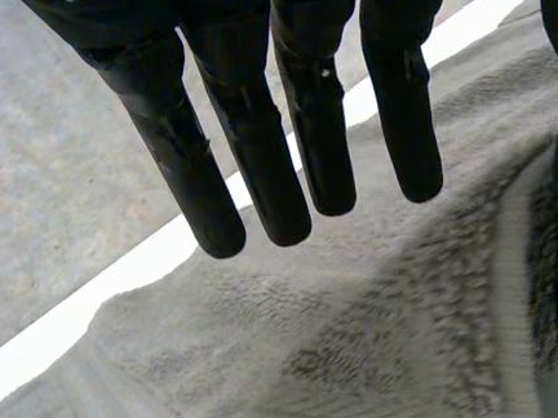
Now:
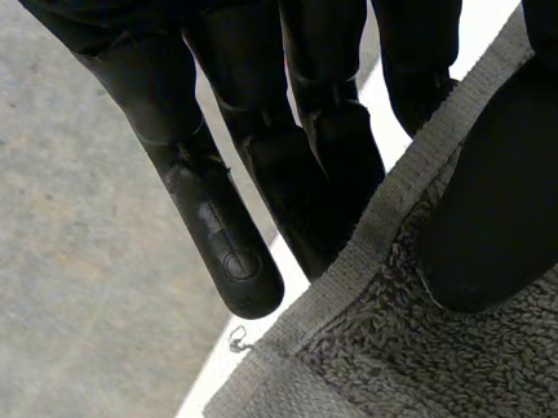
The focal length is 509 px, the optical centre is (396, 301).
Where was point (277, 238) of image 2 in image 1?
[63, 301]
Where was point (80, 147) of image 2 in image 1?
out of view
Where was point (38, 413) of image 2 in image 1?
out of view
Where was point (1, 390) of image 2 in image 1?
out of view
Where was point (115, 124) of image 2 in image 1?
out of view
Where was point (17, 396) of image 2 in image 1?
out of view
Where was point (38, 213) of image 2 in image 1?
out of view
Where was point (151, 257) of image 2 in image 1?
out of view
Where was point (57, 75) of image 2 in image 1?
out of view
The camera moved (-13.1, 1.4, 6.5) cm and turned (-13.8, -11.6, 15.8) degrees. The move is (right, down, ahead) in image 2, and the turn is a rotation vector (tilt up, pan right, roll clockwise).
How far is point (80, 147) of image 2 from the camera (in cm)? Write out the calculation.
Match in image 1: out of view, so can't triangulate
Depth ≈ 46.9 cm
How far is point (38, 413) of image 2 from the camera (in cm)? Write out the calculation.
Match in image 1: out of view, so can't triangulate
Depth ≈ 48.9 cm
